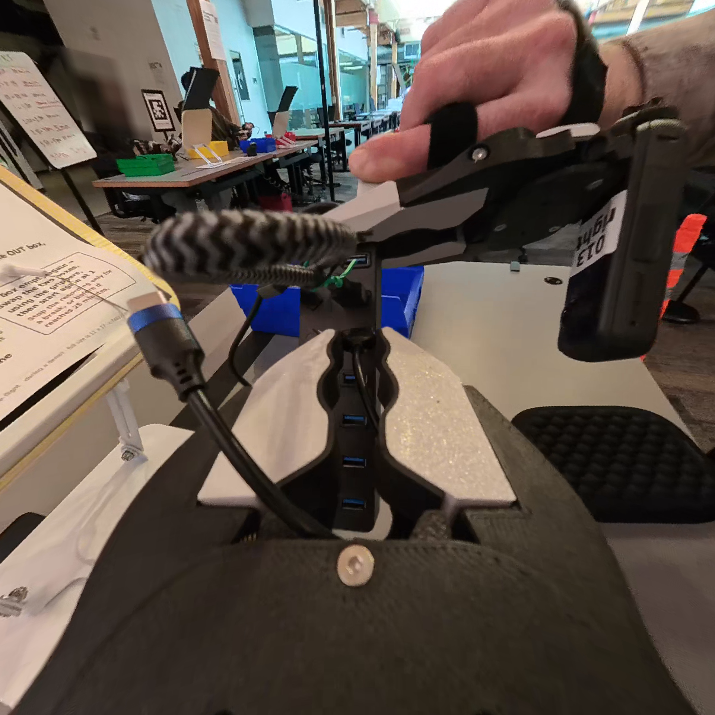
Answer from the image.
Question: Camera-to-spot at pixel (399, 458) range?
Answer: The camera is 71 millimeters from the spot at pixel (399, 458).

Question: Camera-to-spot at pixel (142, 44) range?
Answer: The camera is 4781 millimeters from the spot at pixel (142, 44).

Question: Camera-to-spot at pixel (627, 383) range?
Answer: The camera is 404 millimeters from the spot at pixel (627, 383).

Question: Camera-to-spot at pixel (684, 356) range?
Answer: The camera is 1492 millimeters from the spot at pixel (684, 356).

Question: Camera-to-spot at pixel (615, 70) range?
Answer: The camera is 179 millimeters from the spot at pixel (615, 70).

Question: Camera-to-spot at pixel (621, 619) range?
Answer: The camera is 47 millimeters from the spot at pixel (621, 619).

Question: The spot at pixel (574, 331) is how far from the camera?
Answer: I'd estimate 153 millimeters.

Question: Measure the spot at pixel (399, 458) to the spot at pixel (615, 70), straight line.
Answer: Approximately 265 millimeters.

